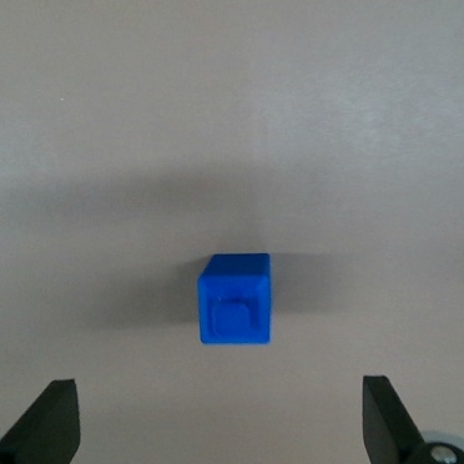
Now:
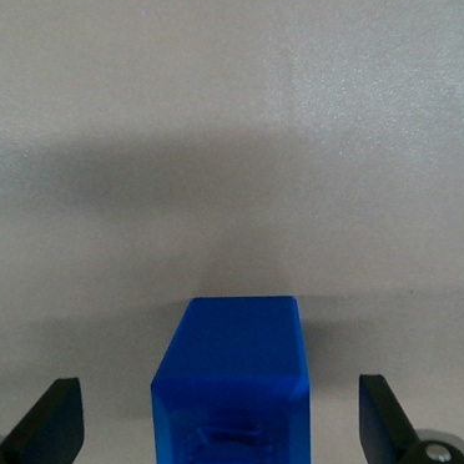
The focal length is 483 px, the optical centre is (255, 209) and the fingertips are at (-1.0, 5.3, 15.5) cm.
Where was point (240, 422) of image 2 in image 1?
[237, 296]
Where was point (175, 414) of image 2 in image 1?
[208, 291]
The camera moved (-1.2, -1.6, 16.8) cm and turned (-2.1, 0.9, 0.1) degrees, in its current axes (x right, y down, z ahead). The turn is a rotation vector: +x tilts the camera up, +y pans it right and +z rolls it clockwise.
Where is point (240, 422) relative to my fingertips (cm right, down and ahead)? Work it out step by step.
In image 1: (237, 296)
Lens distortion: small
Corrected for the turn = (237, 296) rotated by (2.1, -0.9, -0.1) degrees = (230, 278)
Disparity in y = 278 - 422 = -144 px
Pixels from centre = 278 - 209 = 69 px
Depth = (focal length * move down - pixels from centre * move ahead) / disparity = (483 * (-1.6) - 69 * 16.8) / (-144) = (-772.8 - 1159.2) / (-144) = -1932 / (-144) = 13.4 cm
Right of the camera = (x - centre x) * depth / focal length = (240 - 255) * 13.4 / 483 = -0.4 cm
Down from the camera = (y - centre y) * depth / focal length = (422 - 209) * 13.4 / 483 = 5.9 cm
Offset = (right, down, depth) - fingertips = (-0.4, 5.9, 13.4) - (-1.0, 5.3, 15.5) = (0.6, 0.6, -2.1) cm
Would the fingertips close on that exact spot? yes
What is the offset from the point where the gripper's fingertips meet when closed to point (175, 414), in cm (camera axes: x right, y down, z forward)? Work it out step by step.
In image 1: (208, 291)
Lens distortion: small
Corrected for the turn = (208, 291) rotated by (2.1, -0.9, -0.1) degrees = (201, 273)
Disparity in y = 273 - 414 = -141 px
Pixels from centre = 273 - 209 = 64 px
Depth = (focal length * move down - pixels from centre * move ahead) / disparity = (483 * (-1.6) - 64 * 16.8) / (-141) = (-772.8 - 1075.2) / (-141) = -1848 / (-141) = 13.1 cm
Right of the camera = (x - centre x) * depth / focal length = (175 - 255) * 13.1 / 483 = -2.2 cm
Down from the camera = (y - centre y) * depth / focal length = (414 - 209) * 13.1 / 483 = 5.6 cm
Offset = (right, down, depth) - fingertips = (-2.2, 5.6, 13.1) - (-1.0, 5.3, 15.5) = (-1.2, 0.3, -2.4) cm
Would the fingertips close on that exact spot? yes
